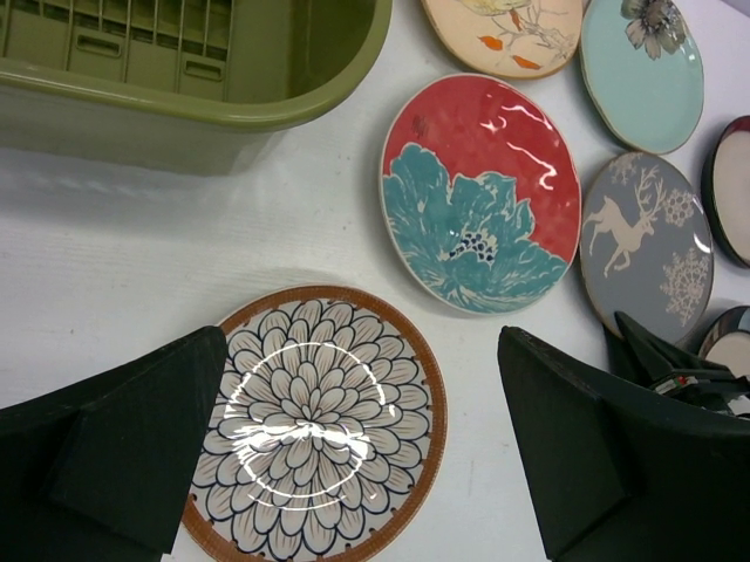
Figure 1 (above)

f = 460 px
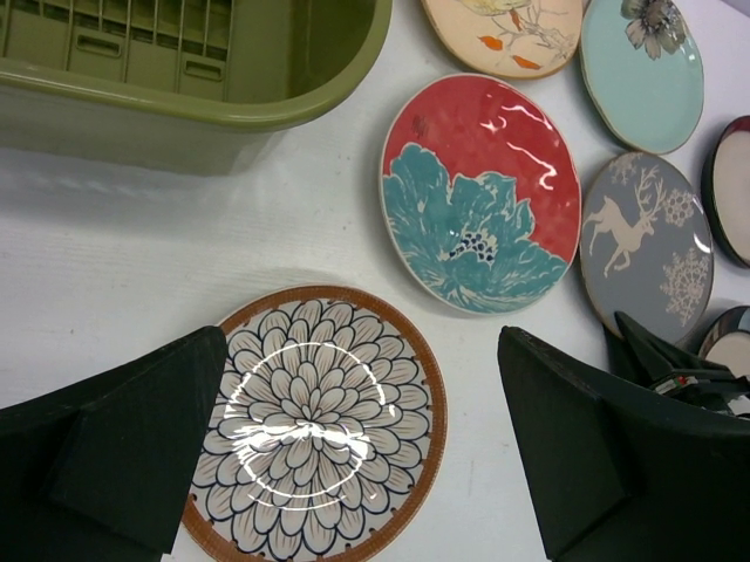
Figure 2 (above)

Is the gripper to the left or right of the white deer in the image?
left
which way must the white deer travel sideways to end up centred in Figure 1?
left
